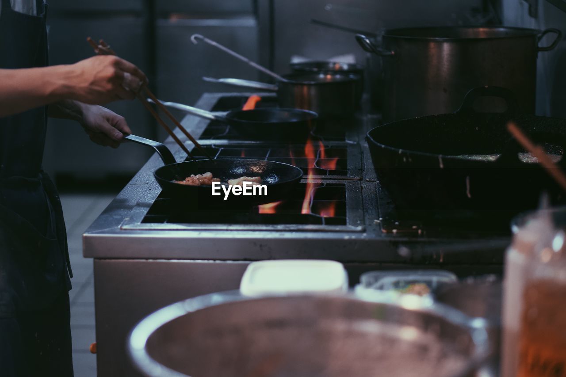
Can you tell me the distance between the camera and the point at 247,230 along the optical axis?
130 centimetres

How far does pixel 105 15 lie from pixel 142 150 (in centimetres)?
88

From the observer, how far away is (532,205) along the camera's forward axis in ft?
3.88

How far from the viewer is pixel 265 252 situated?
128 centimetres

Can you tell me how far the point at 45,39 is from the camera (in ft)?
5.66

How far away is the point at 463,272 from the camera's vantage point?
49.7 inches

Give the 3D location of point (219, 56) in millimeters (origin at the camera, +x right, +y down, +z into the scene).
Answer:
(-389, -814, 4207)

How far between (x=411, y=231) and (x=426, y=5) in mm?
2454

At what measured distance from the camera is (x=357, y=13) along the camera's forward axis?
3.50 metres

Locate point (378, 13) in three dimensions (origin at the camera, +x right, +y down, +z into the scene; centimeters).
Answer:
(49, -90, 350)

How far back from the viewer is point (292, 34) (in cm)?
352

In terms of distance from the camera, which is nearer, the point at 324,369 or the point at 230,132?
the point at 324,369

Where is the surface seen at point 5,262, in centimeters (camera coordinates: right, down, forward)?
(-64, 17, 156)

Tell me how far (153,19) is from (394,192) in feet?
10.8

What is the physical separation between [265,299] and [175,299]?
0.60 m

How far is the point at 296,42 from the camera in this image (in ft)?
11.5

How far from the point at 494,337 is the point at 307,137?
1382 mm

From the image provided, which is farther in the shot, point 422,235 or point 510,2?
point 510,2

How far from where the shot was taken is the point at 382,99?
6.72ft

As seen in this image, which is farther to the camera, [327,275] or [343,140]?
[343,140]

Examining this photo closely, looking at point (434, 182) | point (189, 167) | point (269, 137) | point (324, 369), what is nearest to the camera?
point (324, 369)

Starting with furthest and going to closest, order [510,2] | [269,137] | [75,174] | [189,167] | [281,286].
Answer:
[75,174] → [510,2] → [269,137] → [189,167] → [281,286]

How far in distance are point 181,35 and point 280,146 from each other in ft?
7.99
